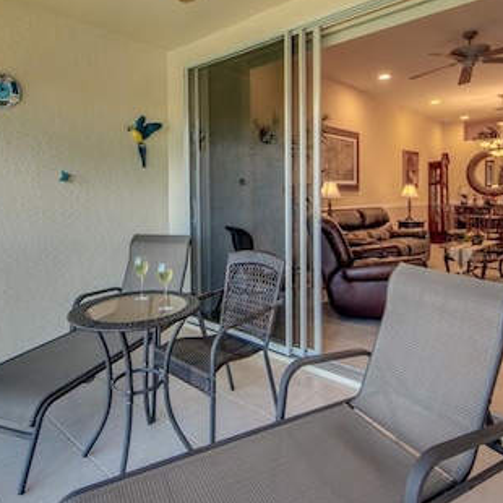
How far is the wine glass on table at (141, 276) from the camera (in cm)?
239.3
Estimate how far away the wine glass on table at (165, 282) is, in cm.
224.6
